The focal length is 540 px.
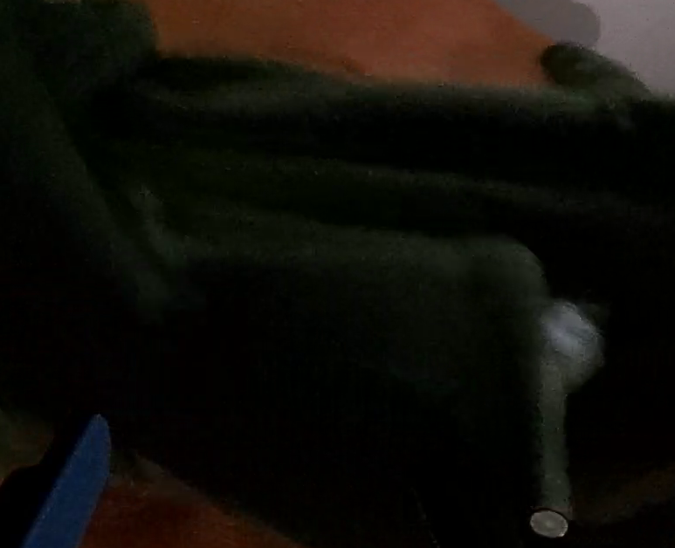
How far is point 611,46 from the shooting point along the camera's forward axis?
1.051 meters

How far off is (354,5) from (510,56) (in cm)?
26.9

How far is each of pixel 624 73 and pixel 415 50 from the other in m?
0.424

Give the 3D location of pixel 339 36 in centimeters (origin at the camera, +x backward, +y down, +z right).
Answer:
(-51.5, -24.6, 0.7)

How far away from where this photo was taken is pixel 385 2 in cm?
62.2

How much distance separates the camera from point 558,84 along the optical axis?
2.416 feet

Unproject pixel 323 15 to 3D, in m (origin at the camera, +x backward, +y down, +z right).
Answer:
(-0.529, -0.279, -0.008)

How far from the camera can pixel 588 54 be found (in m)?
0.755

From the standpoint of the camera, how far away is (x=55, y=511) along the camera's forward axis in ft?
0.250

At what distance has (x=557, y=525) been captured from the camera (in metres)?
0.079

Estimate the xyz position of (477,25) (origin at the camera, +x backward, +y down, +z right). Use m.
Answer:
(-0.723, -0.369, 0.221)

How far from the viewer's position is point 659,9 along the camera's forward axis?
93.6cm

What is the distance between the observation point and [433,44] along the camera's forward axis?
23.86 inches

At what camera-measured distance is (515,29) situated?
0.803 m
